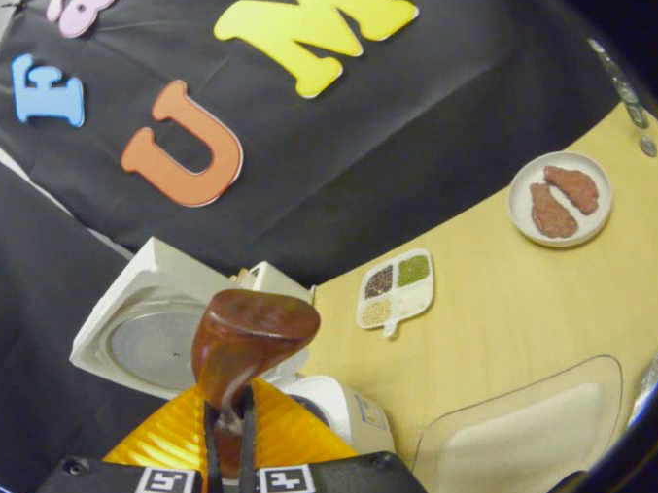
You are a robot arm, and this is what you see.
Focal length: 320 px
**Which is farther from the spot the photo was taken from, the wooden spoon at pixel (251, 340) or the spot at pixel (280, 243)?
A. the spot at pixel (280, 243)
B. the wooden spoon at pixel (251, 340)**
A.

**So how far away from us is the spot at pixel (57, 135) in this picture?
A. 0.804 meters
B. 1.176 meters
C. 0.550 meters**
C.

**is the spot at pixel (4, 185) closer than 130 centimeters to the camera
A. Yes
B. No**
A.

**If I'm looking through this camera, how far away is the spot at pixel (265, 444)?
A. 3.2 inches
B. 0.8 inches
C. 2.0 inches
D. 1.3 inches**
A.

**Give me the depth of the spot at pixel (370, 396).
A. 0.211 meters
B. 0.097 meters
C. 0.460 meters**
C.

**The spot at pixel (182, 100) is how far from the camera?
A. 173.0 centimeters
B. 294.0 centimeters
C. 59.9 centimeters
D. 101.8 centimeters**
C.

